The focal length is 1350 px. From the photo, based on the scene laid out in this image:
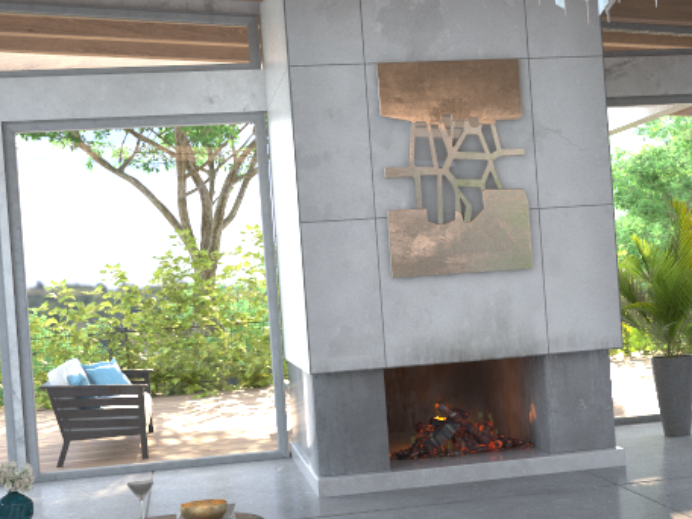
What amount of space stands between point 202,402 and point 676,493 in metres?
4.23

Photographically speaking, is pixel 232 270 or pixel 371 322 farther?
pixel 232 270

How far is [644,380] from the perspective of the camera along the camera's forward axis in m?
10.9

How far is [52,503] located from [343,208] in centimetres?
281

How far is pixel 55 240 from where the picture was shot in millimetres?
10363

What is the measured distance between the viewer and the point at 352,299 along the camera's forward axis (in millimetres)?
8449

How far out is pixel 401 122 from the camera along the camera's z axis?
335 inches

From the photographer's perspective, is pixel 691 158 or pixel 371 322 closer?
pixel 371 322

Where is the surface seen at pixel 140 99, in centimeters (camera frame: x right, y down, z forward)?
(-153, -120, 1040)

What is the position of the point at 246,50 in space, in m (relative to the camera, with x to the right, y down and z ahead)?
(-0.75, -1.61, 10.56)

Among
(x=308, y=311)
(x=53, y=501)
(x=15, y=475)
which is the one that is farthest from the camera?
(x=53, y=501)

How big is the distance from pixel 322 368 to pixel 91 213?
2.83 meters

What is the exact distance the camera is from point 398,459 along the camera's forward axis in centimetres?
905

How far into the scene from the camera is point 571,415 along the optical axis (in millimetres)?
8731

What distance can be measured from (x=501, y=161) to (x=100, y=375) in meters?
3.67

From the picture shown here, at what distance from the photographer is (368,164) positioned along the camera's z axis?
27.8 ft

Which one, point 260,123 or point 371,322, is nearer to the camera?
point 371,322

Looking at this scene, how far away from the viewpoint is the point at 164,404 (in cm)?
1042

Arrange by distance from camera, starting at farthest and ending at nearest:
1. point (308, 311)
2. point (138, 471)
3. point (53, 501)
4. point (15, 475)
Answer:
1. point (138, 471)
2. point (53, 501)
3. point (308, 311)
4. point (15, 475)

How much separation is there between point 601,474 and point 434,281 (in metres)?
1.61

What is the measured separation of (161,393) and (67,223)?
4.78 ft

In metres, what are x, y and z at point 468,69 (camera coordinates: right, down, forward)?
(0.78, -1.21, 8.53)

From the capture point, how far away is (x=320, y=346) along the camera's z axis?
8419 millimetres
